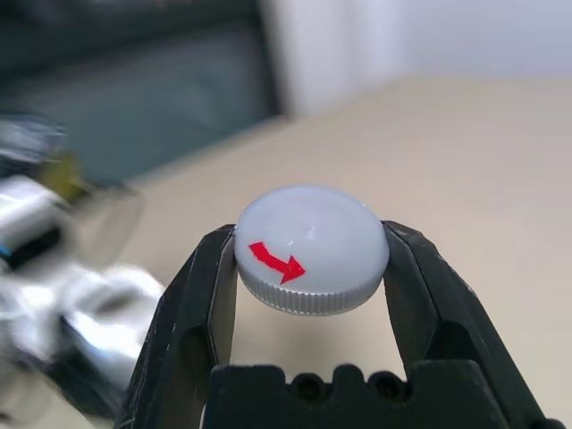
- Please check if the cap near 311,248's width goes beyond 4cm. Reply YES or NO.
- YES
